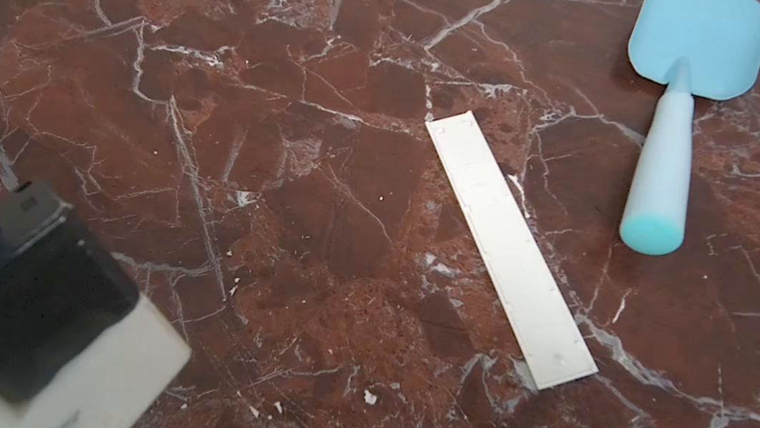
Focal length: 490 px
Q1. Suppose you stand behind the camera facing the same way. Which shoulder, right or left, is the white strip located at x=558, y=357 farther from?
A1. left

Q2. If this photo were flipped top to bottom, which half would the white strip appear in, left or right?
A2. right

